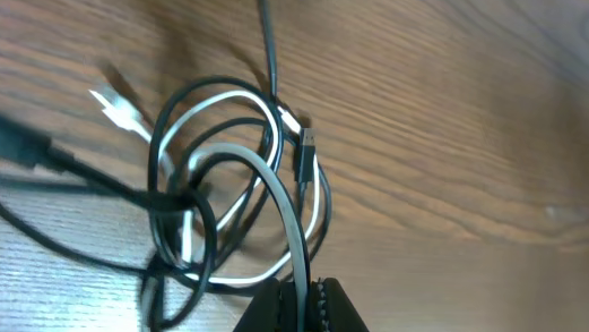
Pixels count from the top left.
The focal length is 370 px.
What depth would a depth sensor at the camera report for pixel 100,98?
Approximately 22.4 cm.

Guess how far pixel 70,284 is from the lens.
It's 22.9 cm away.

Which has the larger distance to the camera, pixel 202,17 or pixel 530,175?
Pixel 530,175, it's more distant.

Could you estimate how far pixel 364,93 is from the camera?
Close to 30.0 cm.

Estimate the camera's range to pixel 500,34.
Pixel 500,34 sits about 35.7 cm away.

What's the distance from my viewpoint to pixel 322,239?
About 30.0 cm.

